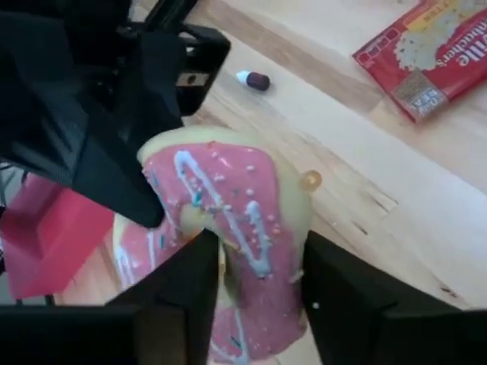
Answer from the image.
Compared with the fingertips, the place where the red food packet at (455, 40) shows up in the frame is higher.
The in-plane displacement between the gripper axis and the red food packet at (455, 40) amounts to 182 mm to the right and 73 mm up.
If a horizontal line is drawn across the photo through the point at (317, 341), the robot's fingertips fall above it.
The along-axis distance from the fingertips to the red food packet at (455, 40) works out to 208 mm.
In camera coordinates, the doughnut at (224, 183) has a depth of 92 mm.
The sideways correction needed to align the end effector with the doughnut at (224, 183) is 11 mm to the left.
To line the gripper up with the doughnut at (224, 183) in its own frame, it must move 24 mm up.
